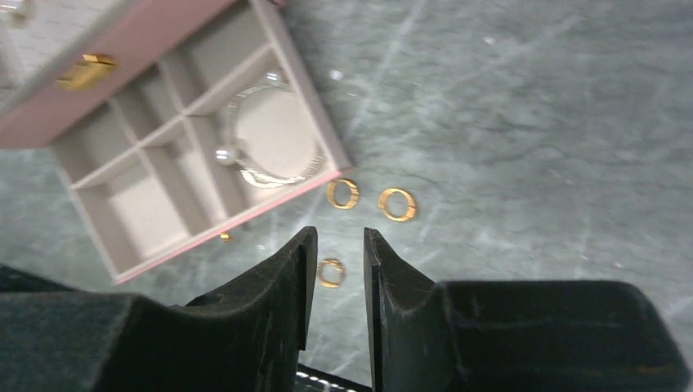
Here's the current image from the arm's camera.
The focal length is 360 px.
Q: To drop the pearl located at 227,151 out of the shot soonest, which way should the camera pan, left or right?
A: right
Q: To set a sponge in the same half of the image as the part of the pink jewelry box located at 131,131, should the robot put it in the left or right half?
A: left
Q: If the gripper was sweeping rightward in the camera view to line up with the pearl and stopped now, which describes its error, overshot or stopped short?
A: overshot
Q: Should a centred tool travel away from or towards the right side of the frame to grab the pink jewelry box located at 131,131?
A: away from
